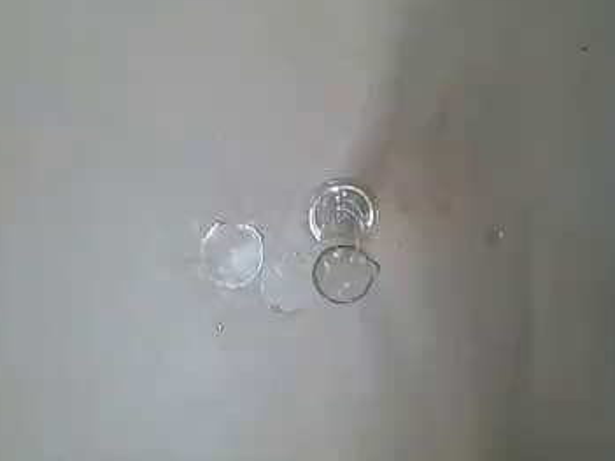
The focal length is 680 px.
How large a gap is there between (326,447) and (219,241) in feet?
0.688

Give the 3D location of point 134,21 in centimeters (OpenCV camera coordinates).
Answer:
(-13.9, -16.7, 55.6)

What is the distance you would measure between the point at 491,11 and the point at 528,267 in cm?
21.3

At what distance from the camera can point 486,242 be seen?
57.4 centimetres

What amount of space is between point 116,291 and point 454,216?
0.973ft

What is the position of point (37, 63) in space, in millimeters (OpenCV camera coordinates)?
(-219, -135, 563)

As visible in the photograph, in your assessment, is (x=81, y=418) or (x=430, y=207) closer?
(x=430, y=207)

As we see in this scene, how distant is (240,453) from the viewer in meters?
0.609

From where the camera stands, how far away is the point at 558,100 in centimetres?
55.5

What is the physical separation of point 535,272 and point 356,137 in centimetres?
19.2

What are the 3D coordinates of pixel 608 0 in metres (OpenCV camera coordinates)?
(0.241, -0.183, 0.542)

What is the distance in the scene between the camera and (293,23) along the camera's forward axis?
0.552 m

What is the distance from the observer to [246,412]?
603 mm

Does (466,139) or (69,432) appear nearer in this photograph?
(466,139)

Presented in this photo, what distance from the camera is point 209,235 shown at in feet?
1.905

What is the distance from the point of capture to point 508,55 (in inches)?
21.68

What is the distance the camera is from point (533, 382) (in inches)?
23.25

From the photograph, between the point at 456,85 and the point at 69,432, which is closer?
the point at 456,85

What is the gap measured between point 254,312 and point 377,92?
21.3cm

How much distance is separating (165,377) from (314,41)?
315mm

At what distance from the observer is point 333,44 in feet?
1.817
